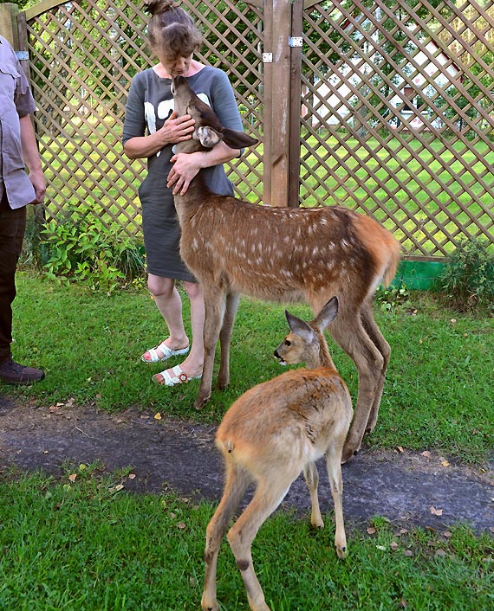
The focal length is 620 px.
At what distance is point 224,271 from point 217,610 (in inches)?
79.7

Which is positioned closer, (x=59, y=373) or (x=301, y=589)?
(x=301, y=589)

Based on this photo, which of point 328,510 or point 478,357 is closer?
point 328,510

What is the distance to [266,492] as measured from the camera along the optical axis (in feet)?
7.53

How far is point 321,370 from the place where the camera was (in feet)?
9.18

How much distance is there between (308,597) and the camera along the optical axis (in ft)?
8.02

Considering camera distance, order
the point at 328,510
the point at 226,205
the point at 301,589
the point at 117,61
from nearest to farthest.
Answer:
the point at 301,589 < the point at 328,510 < the point at 226,205 < the point at 117,61

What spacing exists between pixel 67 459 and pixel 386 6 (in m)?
5.11

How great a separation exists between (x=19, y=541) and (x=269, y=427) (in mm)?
1287

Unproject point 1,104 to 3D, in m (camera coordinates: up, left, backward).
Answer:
(1.24, 1.51, -3.82)

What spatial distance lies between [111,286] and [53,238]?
36.4 inches

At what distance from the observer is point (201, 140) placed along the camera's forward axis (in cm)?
377

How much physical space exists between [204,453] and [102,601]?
121 centimetres

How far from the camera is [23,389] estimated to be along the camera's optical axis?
4.27 meters

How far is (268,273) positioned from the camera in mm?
3660

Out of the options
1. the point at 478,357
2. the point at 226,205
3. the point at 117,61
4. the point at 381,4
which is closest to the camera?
the point at 226,205

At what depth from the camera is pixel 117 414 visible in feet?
13.2

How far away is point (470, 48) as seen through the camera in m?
5.42

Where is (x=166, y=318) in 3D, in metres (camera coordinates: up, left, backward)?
(-0.10, 0.60, -4.64)

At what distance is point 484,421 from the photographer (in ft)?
12.3

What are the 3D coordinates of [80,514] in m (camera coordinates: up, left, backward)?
(-0.99, 0.79, -2.96)

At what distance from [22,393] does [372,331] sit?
238 cm

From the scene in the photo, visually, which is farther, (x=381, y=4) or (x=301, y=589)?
(x=381, y=4)
